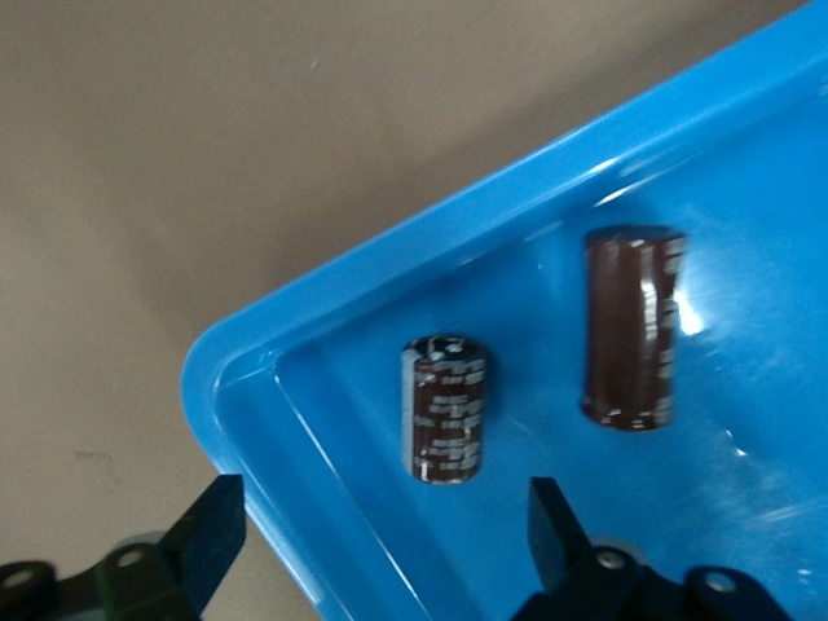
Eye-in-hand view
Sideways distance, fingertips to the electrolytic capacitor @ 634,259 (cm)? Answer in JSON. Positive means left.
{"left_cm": -7.1}
